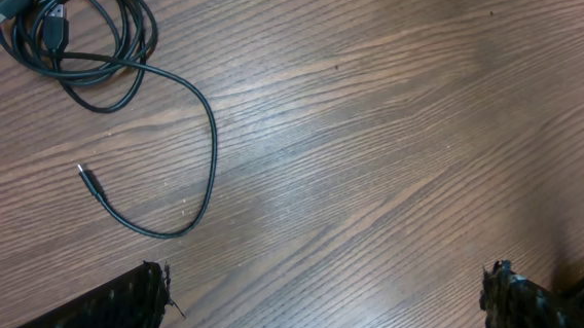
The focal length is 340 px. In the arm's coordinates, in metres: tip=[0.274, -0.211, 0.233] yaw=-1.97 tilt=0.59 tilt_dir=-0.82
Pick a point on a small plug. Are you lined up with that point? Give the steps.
Small plug: pixel (56, 24)
Where the gripper would land: (263, 215)
Error right in the image ≈ -0.182 m
Error up in the image ≈ 0.165 m
Image right, in the arm's axes = (cos(yaw), sin(yaw)) = (cos(-1.97), sin(-1.97)) = (-0.389, -0.921)
Image up, in the arm's axes = (-sin(yaw), cos(yaw)) = (0.921, -0.389)
Move = error right × image right + error up × image up = -0.182 × (-0.389, -0.921) + 0.165 × (0.921, -0.389) = (0.223, 0.103) m
Goal = tip + move = (0.274, -0.211) + (0.223, 0.103) = (0.497, -0.108) m
Distance to move = √(0.223² + 0.103²) = 0.246 m
Lined up (within 0.02 m)? 0.246 ≥ 0.02, so no
